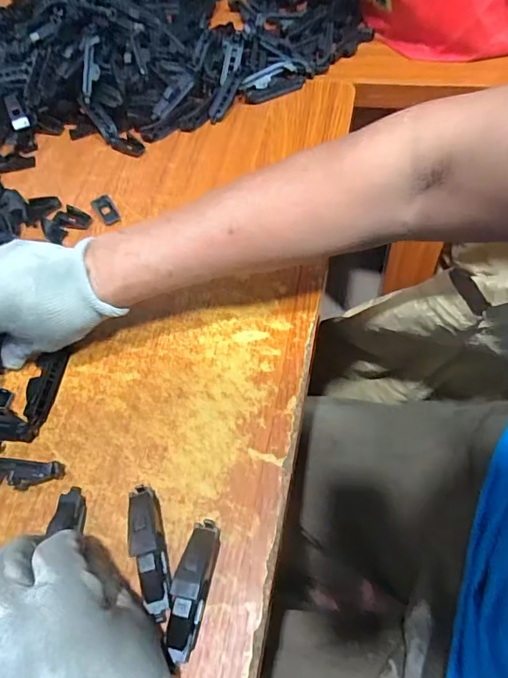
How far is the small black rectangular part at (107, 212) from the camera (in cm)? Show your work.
Endpoints: (98, 197), (114, 224)
Physical span ≈ 3.2 cm
Span in the image = √((114 − 98)² + (224 − 197)²) = 31 px
Focal length ≈ 490 px
Distance from the camera = focal length × physical span ÷ span in the image = 490 × 3.2 ÷ 31 = 50.6 cm
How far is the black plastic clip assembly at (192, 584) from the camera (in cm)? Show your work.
Endpoints: (210, 520), (174, 664)
Physical span ≈ 9.2 cm
Span in the image = √((210 − 174)² + (664 − 520)²) = 148 px
Distance from the camera = focal length × physical span ÷ span in the image = 490 × 9.2 ÷ 148 = 30.5 cm
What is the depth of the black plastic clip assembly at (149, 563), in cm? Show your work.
Endpoints: (137, 486), (159, 623)
Physical span ≈ 9.0 cm
Span in the image = √((159 − 137)² + (623 − 486)²) = 139 px
Distance from the camera = focal length × physical span ÷ span in the image = 490 × 9.0 ÷ 139 = 31.7 cm
